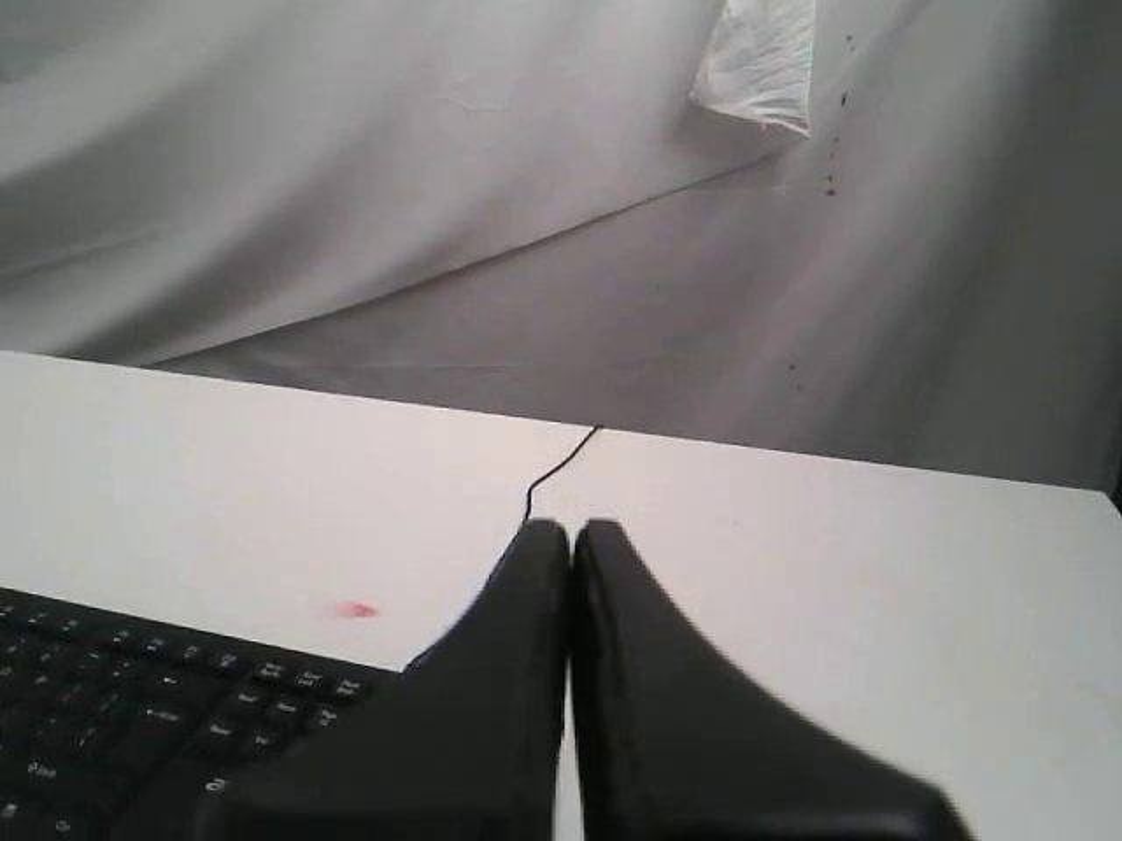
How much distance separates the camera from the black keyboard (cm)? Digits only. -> 36.1
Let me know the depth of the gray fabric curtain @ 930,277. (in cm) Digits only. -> 117.7
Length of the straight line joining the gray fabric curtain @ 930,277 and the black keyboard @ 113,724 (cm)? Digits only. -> 110.4
